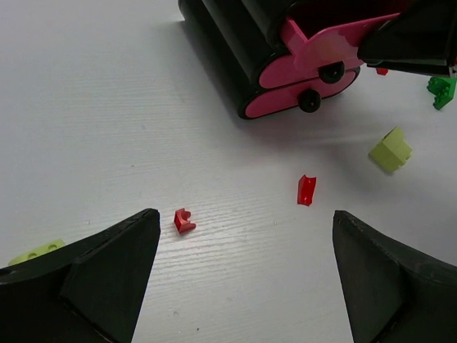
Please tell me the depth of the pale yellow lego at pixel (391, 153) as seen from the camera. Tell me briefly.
43.0 cm.
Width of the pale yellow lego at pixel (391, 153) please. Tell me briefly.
roughly 4.6 cm
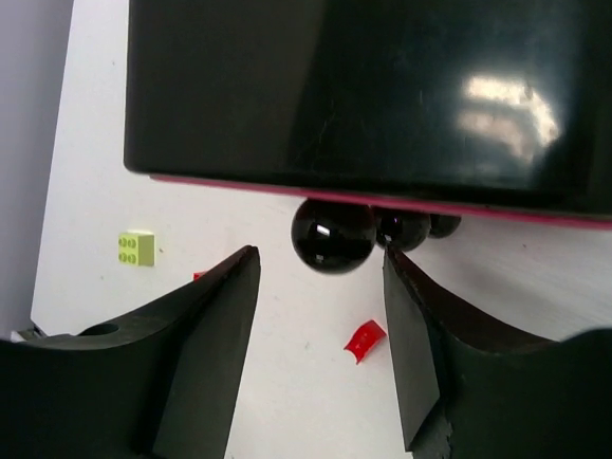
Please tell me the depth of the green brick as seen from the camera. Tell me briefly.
43.1 cm.
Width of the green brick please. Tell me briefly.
roughly 3.8 cm
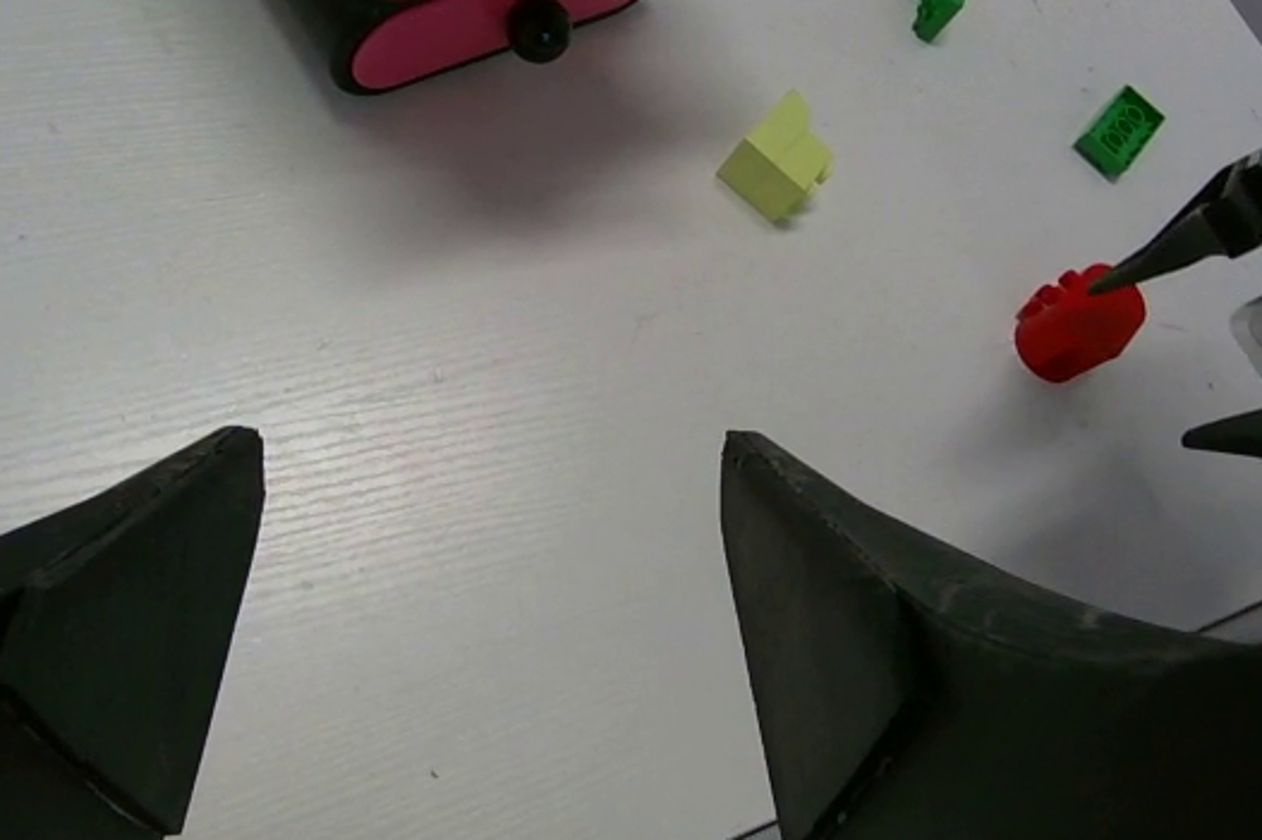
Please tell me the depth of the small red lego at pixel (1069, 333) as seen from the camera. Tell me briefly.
45.6 cm.
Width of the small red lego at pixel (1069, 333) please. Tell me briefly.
roughly 4.6 cm
